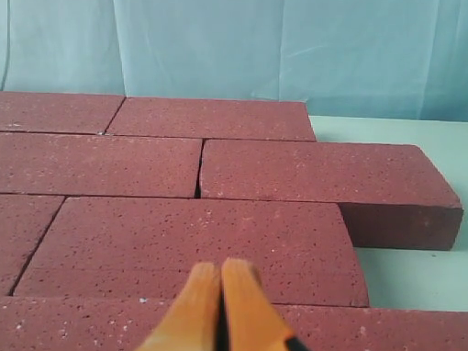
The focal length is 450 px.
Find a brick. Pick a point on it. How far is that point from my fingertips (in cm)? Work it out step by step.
Where the fingertips would meet: at (223, 294), depth ≈ 12.0 cm
Brick: at (396, 202), depth ≈ 40.0 cm
Forward = object depth − fingertip depth = 40.0 − 12.0 = 28.0 cm
Right of the fingertips ≈ 15.1 cm
Down from the fingertips ≈ -0.7 cm
Distance = √(forward² + right² + down²) = √(28.0² + 15.1² + (-0.7)²) = 31.8 cm
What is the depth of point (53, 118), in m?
0.542
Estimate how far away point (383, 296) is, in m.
0.373
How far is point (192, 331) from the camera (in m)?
0.082
